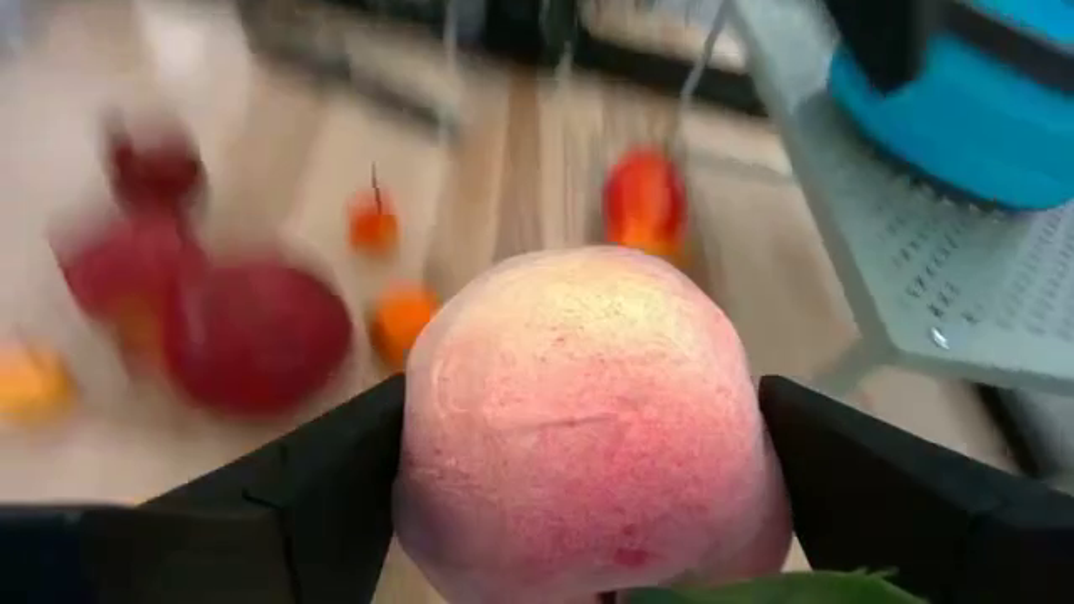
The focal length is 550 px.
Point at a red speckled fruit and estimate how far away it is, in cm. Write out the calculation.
Position in the image: (255, 317)
Endpoints: (257, 260), (257, 413)
Span in pixels = 413 - 260 = 153 px
Real span: about 6.4 cm
Depth = focal length * real span / span in pixels = 550 * 6.4 / 153 = 23.0 cm
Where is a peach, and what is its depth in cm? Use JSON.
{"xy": [591, 484], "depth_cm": 7.6}
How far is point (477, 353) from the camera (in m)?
0.083
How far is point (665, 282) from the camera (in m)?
0.091
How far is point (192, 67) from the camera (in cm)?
39.8
